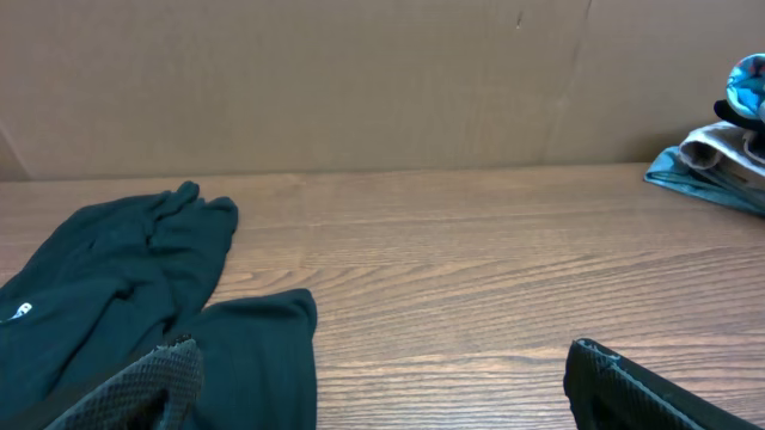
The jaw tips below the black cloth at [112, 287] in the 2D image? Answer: yes
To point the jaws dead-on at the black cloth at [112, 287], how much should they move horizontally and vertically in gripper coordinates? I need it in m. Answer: left: 0.230, down: 0.126
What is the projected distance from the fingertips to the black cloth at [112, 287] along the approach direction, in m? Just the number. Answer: 0.195
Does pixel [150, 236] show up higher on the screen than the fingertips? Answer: yes
